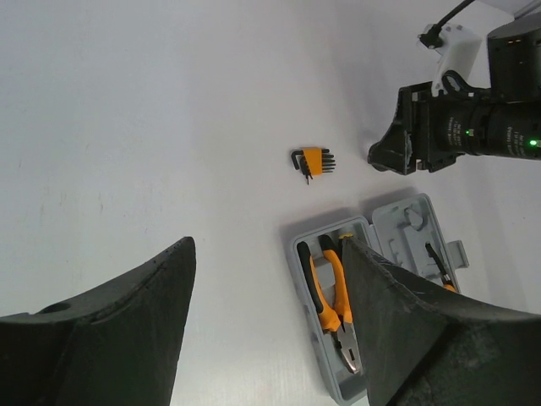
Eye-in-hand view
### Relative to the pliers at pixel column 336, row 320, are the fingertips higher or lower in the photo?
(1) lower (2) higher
(2) higher

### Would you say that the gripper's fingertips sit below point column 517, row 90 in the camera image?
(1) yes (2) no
(1) yes

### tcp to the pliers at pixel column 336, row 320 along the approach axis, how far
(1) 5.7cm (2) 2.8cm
(1) 5.7cm

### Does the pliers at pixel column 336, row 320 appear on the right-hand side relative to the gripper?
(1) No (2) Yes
(2) Yes

